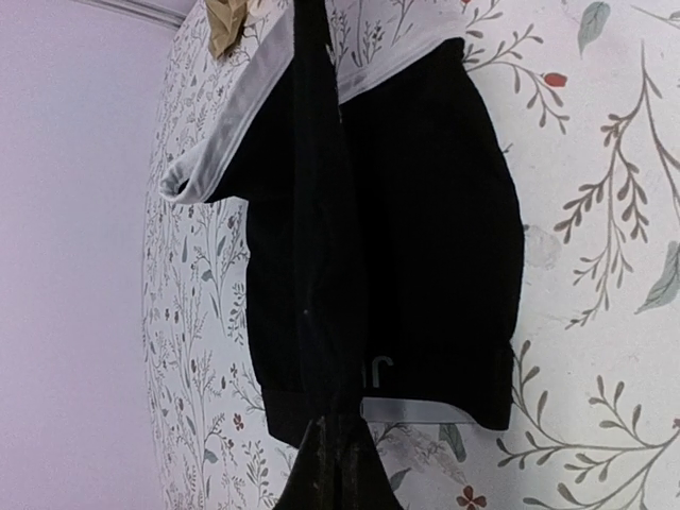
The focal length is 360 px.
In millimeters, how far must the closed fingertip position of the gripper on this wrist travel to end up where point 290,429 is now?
134

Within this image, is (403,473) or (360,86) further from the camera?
(360,86)

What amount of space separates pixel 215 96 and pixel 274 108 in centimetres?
26.4

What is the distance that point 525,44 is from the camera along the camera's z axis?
130mm

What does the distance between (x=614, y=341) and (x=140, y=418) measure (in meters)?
0.613

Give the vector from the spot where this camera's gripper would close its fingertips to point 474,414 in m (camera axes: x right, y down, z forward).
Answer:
(0.057, 0.017, 0.040)

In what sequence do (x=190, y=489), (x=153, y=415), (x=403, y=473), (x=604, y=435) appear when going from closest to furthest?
(x=604, y=435) → (x=403, y=473) → (x=190, y=489) → (x=153, y=415)

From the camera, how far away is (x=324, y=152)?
0.097m

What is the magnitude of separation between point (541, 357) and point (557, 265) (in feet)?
0.117

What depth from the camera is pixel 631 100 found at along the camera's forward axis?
0.098 metres

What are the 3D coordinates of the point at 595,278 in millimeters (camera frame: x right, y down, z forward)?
(93, 10, 108)

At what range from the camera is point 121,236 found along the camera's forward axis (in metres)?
0.534

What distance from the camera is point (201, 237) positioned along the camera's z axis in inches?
14.16

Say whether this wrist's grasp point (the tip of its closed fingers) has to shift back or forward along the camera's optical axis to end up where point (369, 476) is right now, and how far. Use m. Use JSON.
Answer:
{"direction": "back", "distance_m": 0.030}

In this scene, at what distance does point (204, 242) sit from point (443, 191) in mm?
269

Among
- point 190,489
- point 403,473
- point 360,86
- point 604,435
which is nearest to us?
point 604,435

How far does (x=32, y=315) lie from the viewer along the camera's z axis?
404 mm

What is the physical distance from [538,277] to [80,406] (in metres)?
0.599

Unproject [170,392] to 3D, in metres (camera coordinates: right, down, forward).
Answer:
(-0.216, 0.185, 0.412)

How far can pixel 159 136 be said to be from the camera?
56.3 cm

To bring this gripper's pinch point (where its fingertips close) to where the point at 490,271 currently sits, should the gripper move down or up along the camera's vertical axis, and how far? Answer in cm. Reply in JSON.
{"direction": "up", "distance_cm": 4.3}

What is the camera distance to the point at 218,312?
31.4 cm

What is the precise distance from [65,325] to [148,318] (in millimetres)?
139

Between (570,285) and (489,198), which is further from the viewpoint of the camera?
(489,198)

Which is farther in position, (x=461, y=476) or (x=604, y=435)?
(x=461, y=476)

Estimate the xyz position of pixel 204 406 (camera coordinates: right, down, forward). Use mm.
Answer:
(-135, 160, 330)

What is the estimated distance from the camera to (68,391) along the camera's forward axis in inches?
16.35
